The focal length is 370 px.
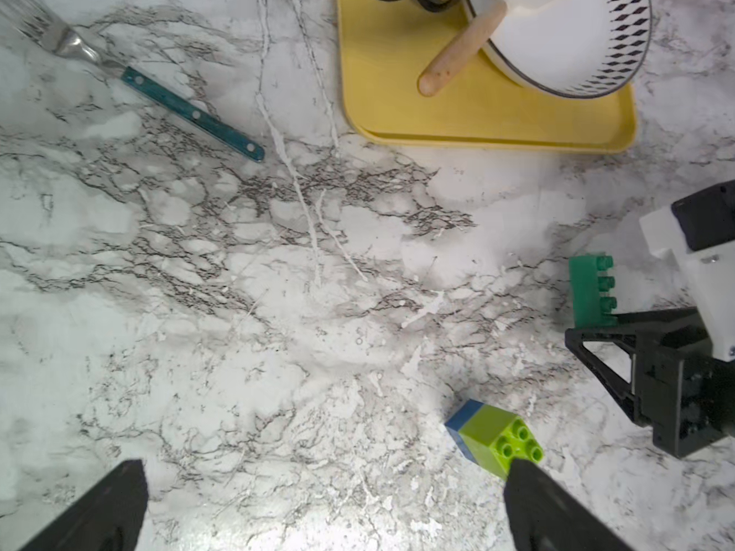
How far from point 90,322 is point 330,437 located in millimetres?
186

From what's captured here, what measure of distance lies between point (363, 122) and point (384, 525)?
297 mm

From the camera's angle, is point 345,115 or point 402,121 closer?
point 345,115

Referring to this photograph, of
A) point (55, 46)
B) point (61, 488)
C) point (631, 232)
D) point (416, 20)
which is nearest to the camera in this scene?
point (61, 488)

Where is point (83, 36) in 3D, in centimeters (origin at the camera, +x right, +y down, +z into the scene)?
(-21.0, -16.5, 24.5)

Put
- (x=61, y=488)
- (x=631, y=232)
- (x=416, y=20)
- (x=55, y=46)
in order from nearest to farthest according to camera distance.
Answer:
(x=61, y=488) → (x=55, y=46) → (x=416, y=20) → (x=631, y=232)

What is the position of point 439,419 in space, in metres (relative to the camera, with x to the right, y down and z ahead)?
(0.055, 0.108, 0.310)

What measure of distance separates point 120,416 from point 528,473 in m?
0.25

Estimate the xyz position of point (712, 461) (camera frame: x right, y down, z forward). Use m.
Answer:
(0.320, 0.164, 0.399)

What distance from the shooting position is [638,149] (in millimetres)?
415

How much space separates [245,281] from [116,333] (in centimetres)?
9.4

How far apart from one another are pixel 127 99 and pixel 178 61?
4.8cm

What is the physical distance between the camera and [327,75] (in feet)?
1.01

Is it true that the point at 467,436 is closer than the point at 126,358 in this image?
No

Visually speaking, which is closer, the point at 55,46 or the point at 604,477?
the point at 55,46

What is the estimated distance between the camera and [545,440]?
1.116 ft

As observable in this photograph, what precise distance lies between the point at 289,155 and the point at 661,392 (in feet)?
0.92

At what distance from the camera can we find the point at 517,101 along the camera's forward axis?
36.7 centimetres

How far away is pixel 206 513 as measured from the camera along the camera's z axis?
243mm

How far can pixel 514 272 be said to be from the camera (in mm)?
349

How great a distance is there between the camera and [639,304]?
0.39 m

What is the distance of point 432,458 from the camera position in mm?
304

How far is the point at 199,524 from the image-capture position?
0.790 ft
